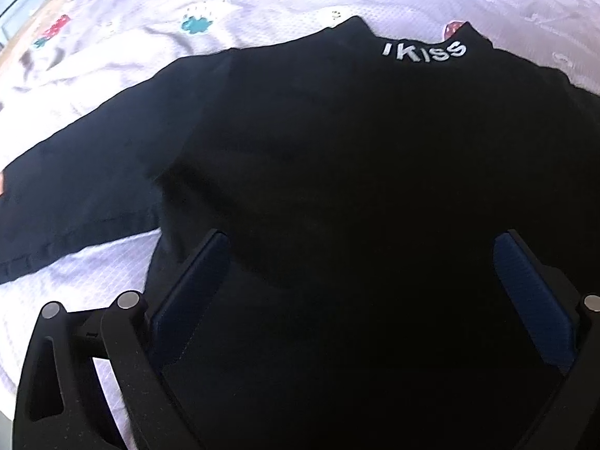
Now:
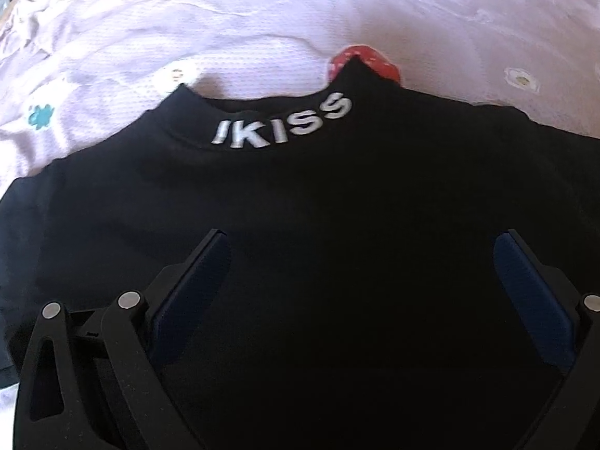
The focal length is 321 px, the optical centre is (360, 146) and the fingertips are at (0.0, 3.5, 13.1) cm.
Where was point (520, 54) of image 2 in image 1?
[561, 45]
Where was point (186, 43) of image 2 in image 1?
out of view
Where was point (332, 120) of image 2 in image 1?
[454, 56]
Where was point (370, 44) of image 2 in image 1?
[469, 22]
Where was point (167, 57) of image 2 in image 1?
[322, 3]
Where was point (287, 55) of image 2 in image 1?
[416, 18]
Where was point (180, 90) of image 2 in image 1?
[353, 20]
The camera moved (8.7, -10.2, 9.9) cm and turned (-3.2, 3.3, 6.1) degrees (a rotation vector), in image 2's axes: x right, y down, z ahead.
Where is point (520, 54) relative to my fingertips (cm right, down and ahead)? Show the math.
Match in image 1: (561, 45)
Lens distortion: too large to triangulate
Depth ~ 28.3 cm
Right of the camera ~ 16.0 cm
Down from the camera ~ -9.2 cm
From the fingertips = (right, down, depth) - fingertips = (16.0, -9.2, 28.3) - (0.0, 3.5, 13.1) = (16.0, -12.7, 15.2) cm
Would closing now pinch that exact spot? no
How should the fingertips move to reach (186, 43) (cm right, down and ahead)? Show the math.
Match in image 1: out of view, so can't triangulate
Depth ~ 24.8 cm
Right of the camera ~ -15.6 cm
Down from the camera ~ -9.3 cm
From the fingertips = (right, down, depth) - fingertips = (-15.6, -9.3, 24.8) - (0.0, 3.5, 13.1) = (-15.6, -12.8, 11.7) cm
Would closing now pinch that exact spot? no
